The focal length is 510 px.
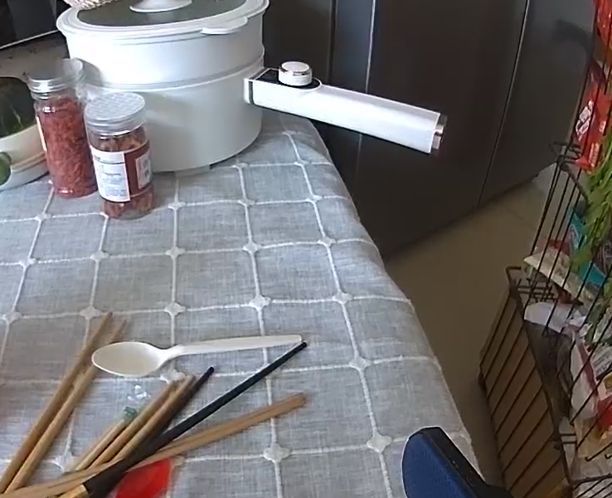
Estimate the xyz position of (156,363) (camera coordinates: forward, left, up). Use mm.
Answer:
(361, 110, -86)

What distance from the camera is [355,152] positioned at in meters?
0.693

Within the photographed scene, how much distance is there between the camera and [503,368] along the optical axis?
0.642m

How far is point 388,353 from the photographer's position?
0.395 meters

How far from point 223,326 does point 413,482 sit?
12.29 inches

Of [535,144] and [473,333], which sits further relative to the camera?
[535,144]

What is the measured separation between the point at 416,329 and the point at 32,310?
0.332 m

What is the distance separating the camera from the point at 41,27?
1.991ft

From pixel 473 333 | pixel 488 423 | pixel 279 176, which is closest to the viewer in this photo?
pixel 279 176

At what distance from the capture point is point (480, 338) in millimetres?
823

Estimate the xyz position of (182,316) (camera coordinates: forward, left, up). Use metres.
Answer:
(0.408, 0.100, -0.055)

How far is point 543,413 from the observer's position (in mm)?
501

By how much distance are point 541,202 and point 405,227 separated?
0.497 m

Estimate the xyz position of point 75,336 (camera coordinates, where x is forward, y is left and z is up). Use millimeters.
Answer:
(379, 186, -70)

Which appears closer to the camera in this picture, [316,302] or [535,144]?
[316,302]

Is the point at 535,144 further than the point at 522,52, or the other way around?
the point at 535,144

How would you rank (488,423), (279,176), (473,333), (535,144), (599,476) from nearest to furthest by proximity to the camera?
(599,476) → (279,176) → (488,423) → (473,333) → (535,144)

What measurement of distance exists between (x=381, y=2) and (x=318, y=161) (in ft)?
0.697

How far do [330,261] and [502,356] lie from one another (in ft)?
1.089

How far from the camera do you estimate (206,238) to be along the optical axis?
48.2 cm

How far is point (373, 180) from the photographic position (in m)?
0.751

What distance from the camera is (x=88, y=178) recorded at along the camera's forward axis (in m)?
0.513

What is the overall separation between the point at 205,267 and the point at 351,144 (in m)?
0.328
